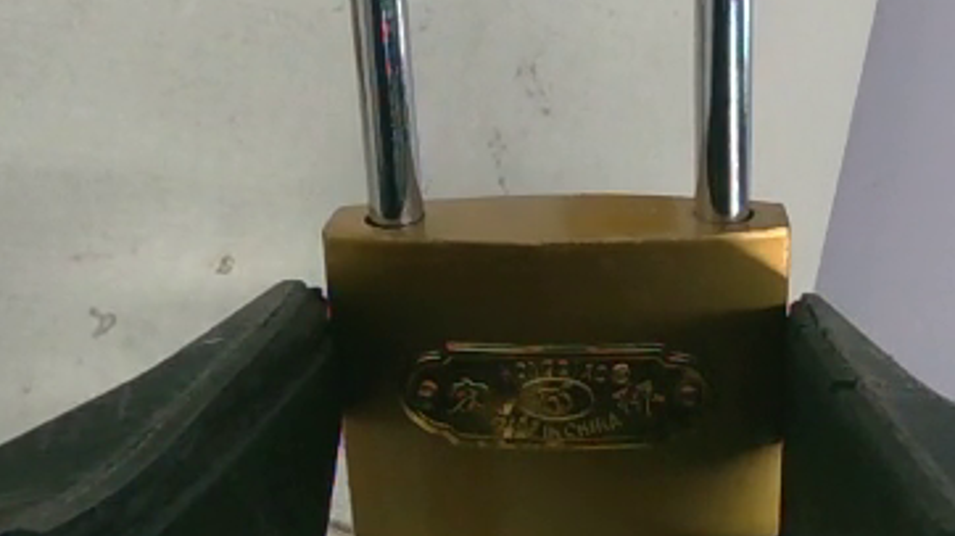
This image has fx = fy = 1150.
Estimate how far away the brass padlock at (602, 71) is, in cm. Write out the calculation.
True size ≈ 4.4 cm
Edges: (360, 71), (747, 71)
Size in pixels = 747 - 360 = 387 px
Distance = focal length · true size / size in pixels = 1150 · 4.4 / 387 = 13.1 cm
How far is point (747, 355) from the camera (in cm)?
13.2
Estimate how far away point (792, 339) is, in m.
0.13
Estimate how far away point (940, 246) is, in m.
0.74
